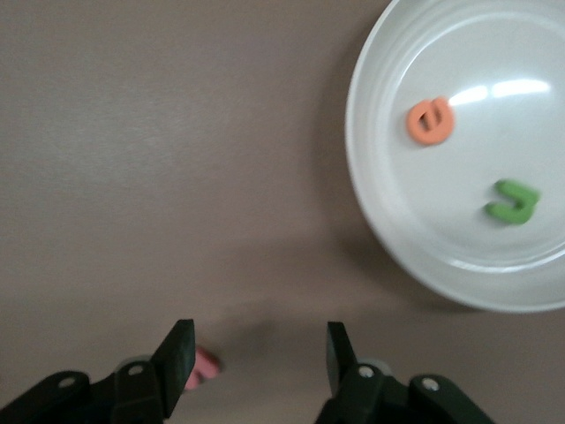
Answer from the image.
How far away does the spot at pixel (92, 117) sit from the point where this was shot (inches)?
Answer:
Roughly 7.9 in
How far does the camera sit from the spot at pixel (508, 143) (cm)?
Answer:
Roughly 20.0 cm
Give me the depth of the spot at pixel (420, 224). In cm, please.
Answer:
Roughly 20.1 cm
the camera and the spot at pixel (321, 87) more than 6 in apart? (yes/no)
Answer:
Yes
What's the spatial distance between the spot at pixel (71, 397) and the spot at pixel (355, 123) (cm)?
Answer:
Roughly 16.4 cm
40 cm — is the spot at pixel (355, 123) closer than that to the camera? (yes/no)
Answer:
Yes
